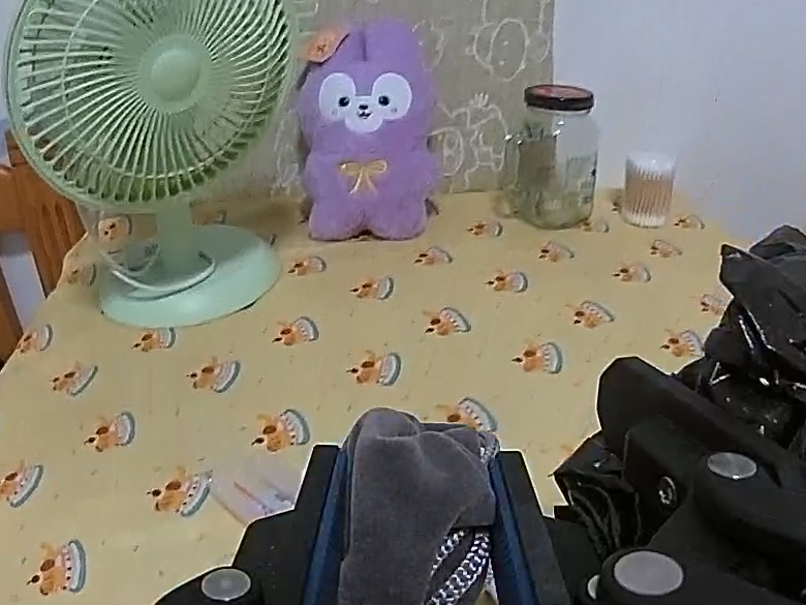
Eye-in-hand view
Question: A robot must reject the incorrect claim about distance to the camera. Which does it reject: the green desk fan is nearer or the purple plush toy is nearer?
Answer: the purple plush toy is nearer

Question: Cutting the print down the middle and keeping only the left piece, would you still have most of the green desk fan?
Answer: yes

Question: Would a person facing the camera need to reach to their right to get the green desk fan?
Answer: yes

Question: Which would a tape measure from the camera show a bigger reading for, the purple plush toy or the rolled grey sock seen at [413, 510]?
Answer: the purple plush toy

